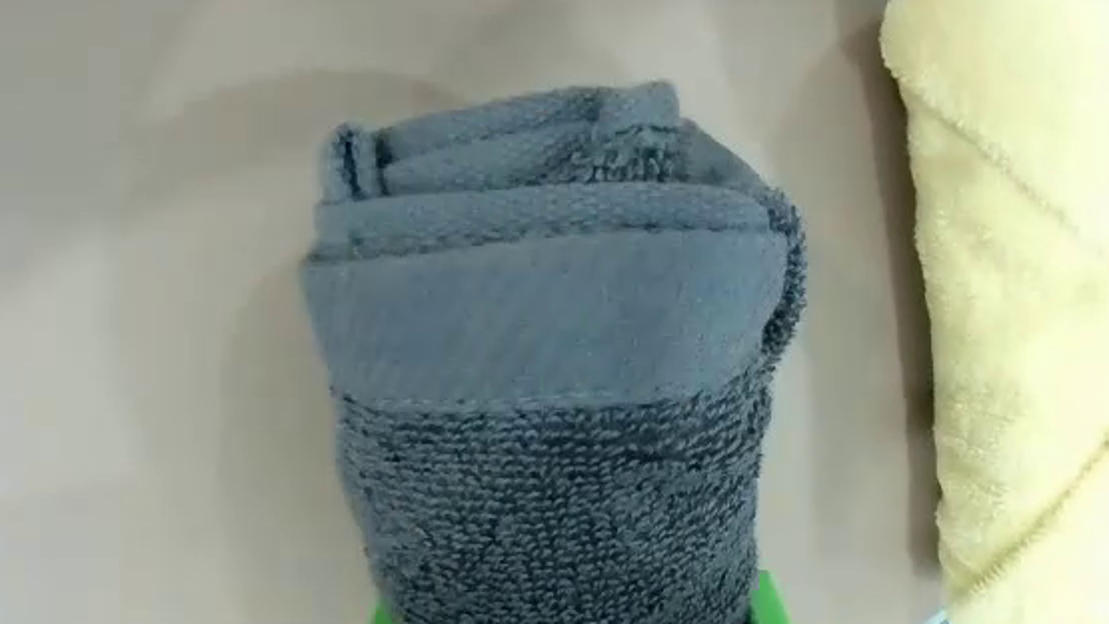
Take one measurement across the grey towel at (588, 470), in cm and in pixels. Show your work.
Real size: about 6.2 cm
Edges: (343, 475), (759, 468)
Size in pixels = sqrt((759 - 343)^2 + (475 - 468)^2) = 416 px
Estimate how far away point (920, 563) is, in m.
0.239
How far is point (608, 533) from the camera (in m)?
0.098
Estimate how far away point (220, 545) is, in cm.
15.0
